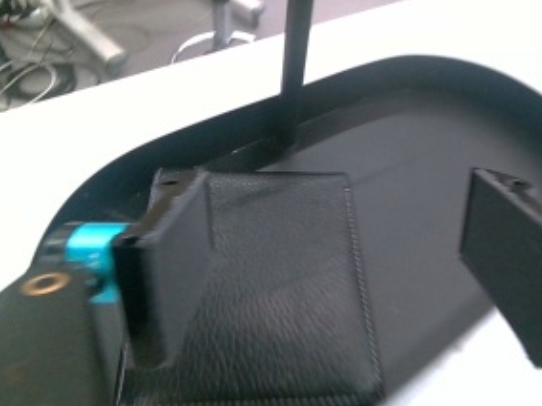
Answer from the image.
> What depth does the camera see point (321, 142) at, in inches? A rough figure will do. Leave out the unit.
10
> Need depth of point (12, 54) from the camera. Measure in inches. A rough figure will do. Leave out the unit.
54
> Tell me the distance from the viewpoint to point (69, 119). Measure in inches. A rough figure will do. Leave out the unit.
10
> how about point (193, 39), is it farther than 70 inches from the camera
Nope.
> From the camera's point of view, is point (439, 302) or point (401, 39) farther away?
point (401, 39)
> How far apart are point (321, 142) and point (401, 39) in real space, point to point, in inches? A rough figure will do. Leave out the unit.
7
